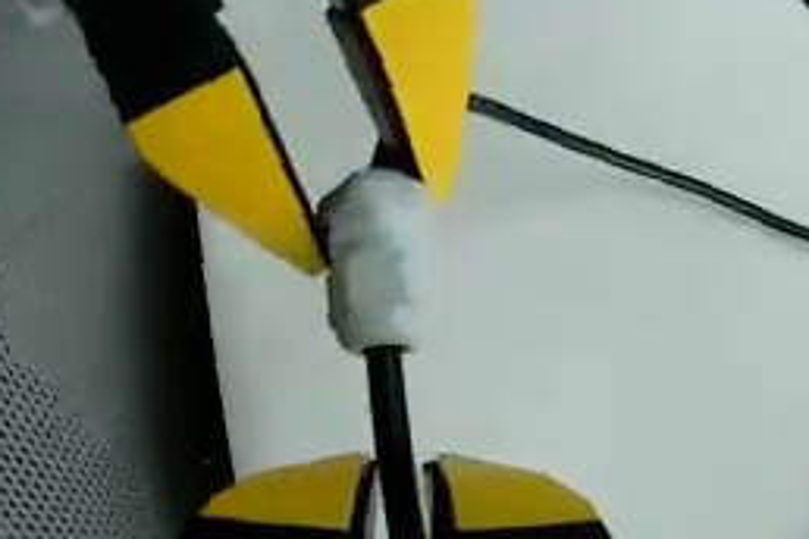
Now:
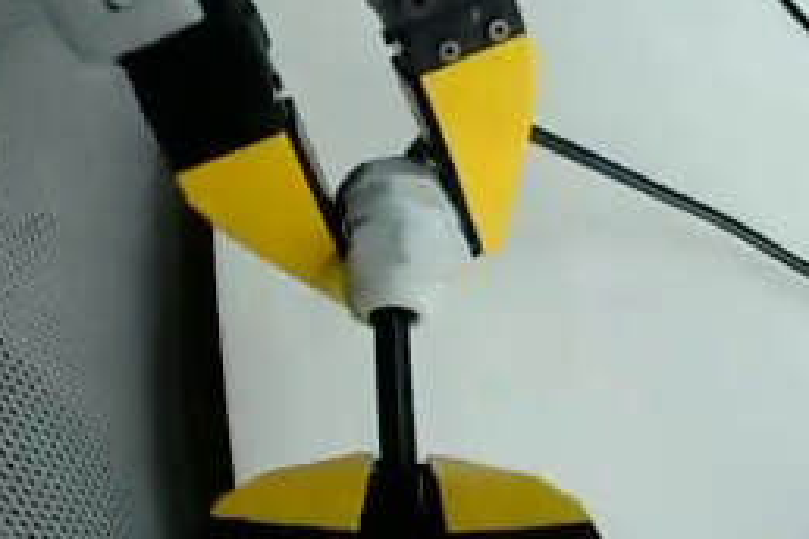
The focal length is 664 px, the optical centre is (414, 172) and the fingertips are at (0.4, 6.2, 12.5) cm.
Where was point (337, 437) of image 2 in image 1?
[328, 426]
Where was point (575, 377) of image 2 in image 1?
[568, 354]
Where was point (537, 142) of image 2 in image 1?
[515, 123]
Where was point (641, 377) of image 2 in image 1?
[635, 350]
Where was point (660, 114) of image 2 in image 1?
[641, 78]
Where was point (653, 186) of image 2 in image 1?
[639, 163]
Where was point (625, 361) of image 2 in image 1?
[618, 335]
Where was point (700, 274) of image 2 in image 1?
[692, 242]
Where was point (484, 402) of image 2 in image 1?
[476, 385]
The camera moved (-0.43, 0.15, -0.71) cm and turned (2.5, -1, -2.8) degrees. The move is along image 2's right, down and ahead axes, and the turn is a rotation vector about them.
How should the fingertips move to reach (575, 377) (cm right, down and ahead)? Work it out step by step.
Same point in image 1: (568, 354)
Lens distortion: too large to triangulate
Estimated depth: about 23.2 cm
Right of the camera: about 6.0 cm
Down from the camera: about 7.6 cm
Offset = (right, down, depth) - fingertips = (6.0, 7.6, 23.2) - (0.4, 6.2, 12.5) = (5.6, 1.4, 10.7) cm
Would closing now pinch that exact spot? no
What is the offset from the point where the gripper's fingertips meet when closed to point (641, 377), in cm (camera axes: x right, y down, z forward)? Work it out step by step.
Same point in image 1: (635, 350)
Lens distortion: too large to triangulate
Estimated depth: about 23.6 cm
Right of the camera: about 8.7 cm
Down from the camera: about 7.9 cm
Offset = (right, down, depth) - fingertips = (8.7, 7.9, 23.6) - (0.4, 6.2, 12.5) = (8.3, 1.7, 11.1) cm
Would closing now pinch that exact spot? no
